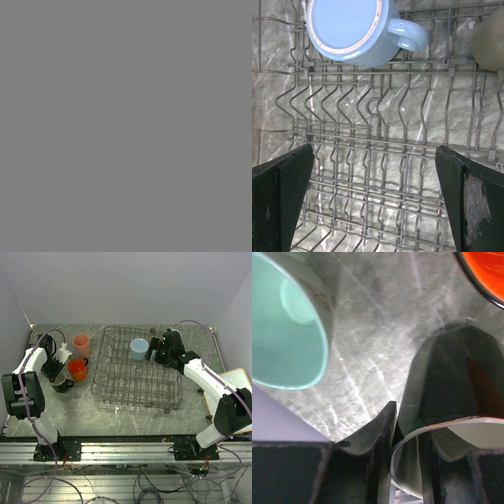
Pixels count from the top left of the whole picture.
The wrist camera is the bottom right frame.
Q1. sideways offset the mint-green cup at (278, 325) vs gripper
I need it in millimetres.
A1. left: 111 mm

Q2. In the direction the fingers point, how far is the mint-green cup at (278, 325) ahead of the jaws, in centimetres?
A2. 6.0 cm

